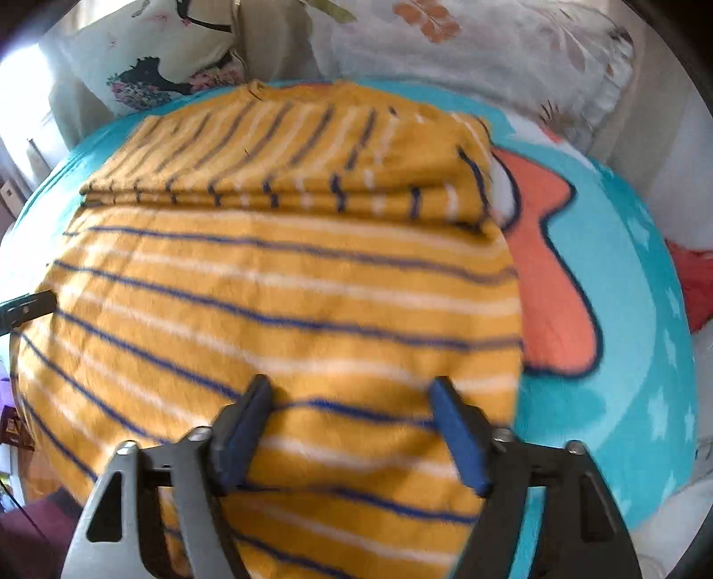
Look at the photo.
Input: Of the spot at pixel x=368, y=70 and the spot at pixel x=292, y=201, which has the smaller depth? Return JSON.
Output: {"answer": "spot at pixel x=292, y=201"}
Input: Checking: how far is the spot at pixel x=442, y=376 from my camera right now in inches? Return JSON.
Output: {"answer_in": 4.3}
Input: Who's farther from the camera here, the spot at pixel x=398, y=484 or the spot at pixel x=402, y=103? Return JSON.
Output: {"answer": "spot at pixel x=402, y=103"}
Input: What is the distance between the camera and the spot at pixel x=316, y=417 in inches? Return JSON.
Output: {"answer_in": 4.2}
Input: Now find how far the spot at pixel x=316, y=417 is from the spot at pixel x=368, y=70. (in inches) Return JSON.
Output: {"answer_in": 16.1}
